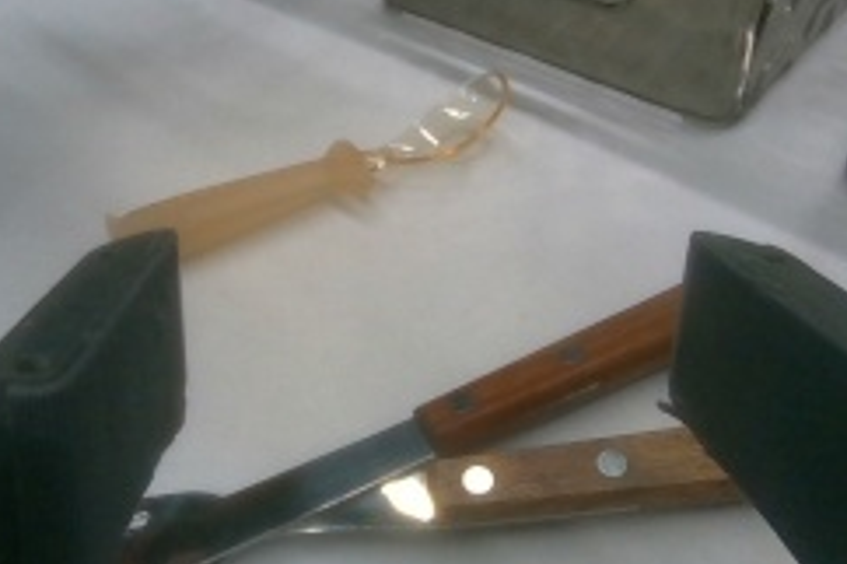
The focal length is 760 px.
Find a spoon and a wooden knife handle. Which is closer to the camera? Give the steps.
Spoon: pixel (232, 208), depth: about 23.1 cm
Wooden knife handle: pixel (603, 355), depth: about 16.8 cm
Comparison: 16.8 < 23.1
Answer: wooden knife handle
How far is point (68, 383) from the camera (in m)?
0.066
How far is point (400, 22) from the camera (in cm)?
30.1
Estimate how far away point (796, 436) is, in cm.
7.6
